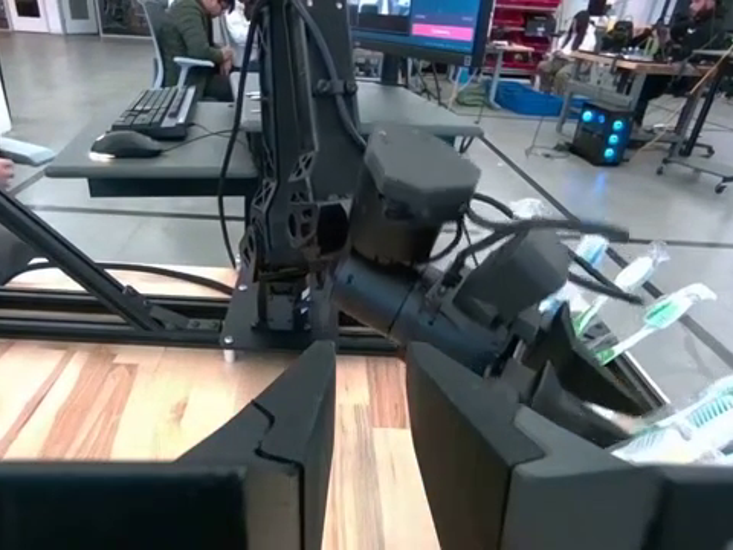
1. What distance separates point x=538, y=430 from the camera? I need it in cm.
6.8 cm
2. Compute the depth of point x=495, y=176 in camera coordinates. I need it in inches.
159.3 in
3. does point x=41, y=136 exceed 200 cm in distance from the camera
yes
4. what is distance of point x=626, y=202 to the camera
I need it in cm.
385.5 cm
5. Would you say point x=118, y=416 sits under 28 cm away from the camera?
no
